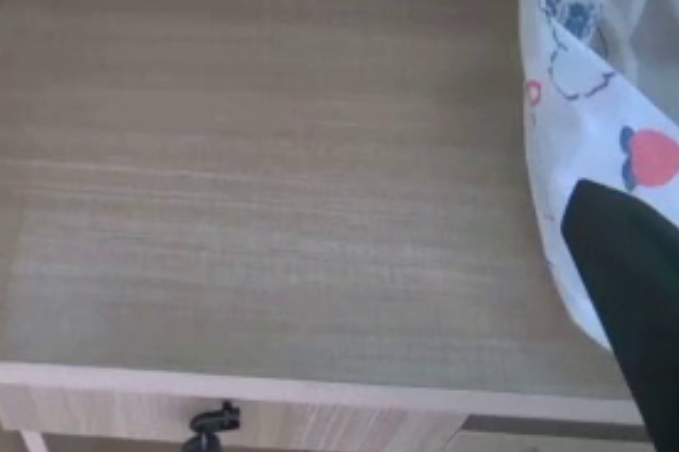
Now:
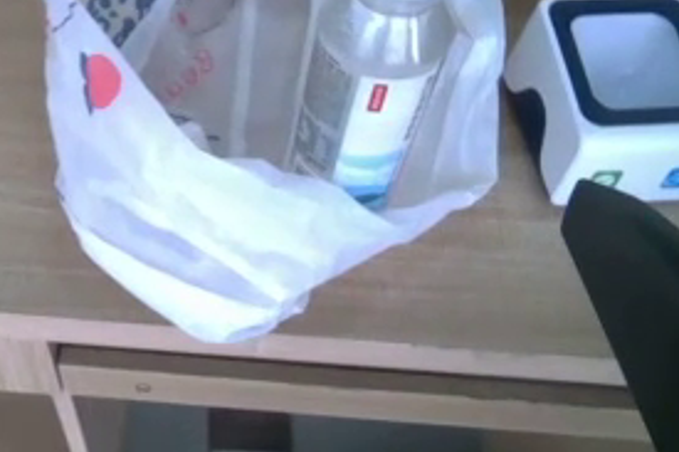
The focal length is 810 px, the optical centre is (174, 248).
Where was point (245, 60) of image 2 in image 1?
hidden
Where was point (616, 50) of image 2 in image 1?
out of view
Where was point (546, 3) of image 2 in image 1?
out of view
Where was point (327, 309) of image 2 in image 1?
out of view
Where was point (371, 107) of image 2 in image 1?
out of view
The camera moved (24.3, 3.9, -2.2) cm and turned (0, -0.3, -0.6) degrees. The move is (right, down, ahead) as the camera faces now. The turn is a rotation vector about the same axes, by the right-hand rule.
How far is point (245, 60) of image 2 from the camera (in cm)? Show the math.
Same point in image 1: hidden, so can't triangulate
Estimated depth ≈ 51.7 cm
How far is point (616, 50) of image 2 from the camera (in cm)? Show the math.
Same point in image 1: out of view, so can't triangulate
Estimated depth ≈ 45.7 cm
